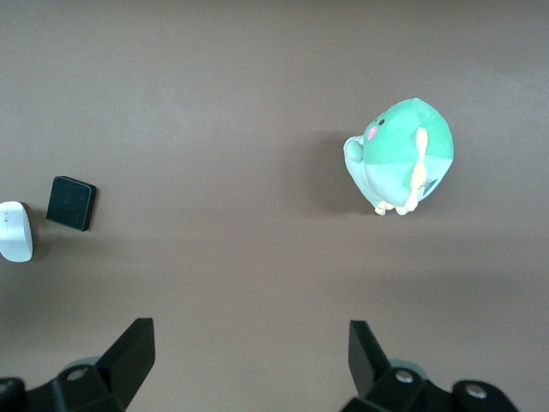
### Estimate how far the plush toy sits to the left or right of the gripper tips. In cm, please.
right 15.3

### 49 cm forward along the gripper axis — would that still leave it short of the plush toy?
nope

